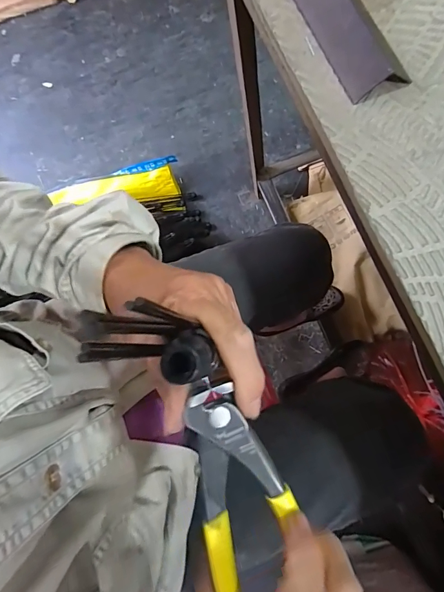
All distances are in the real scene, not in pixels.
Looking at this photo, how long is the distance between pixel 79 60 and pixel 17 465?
1.487m

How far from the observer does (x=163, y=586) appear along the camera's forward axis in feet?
1.275

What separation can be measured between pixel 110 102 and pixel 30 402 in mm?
1267

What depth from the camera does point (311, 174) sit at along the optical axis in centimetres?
109.0

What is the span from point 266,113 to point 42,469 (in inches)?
45.93

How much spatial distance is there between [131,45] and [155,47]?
117mm

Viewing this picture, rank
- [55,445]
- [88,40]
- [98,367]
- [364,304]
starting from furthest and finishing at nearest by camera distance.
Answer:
[88,40], [364,304], [98,367], [55,445]

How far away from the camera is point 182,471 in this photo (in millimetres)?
392

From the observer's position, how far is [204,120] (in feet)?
3.816

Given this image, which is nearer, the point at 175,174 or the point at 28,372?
the point at 28,372

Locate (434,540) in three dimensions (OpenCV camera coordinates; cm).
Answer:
(50.9, 57.0, 92.6)

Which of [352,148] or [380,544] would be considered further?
[380,544]

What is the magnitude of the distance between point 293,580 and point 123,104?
1.355 meters

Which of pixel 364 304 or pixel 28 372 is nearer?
pixel 28 372

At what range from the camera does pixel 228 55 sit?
3.872ft

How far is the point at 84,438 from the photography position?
0.276 m

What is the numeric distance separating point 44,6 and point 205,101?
29.76 inches

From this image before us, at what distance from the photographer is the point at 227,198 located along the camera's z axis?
3.690 ft

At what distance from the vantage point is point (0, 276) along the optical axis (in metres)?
0.277

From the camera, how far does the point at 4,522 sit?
0.204m

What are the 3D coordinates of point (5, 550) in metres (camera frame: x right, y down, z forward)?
(-0.098, 0.115, 0.200)

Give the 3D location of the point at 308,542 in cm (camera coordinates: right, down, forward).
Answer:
(3.9, 10.5, 17.5)

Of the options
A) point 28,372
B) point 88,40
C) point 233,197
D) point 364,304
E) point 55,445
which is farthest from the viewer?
point 88,40
